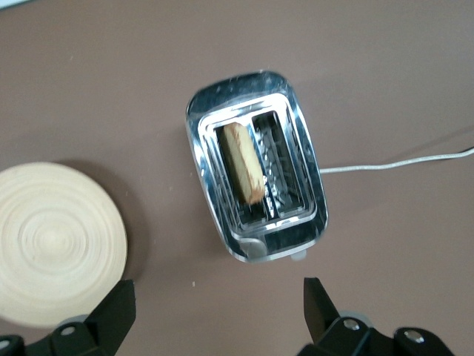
1. Of right or left, which half of the picture contains the part of the plate seen at (52, 240)?
Left
2. To bring the plate seen at (52, 240) to the middle of the view, should the image content be dragged left or right?
Right
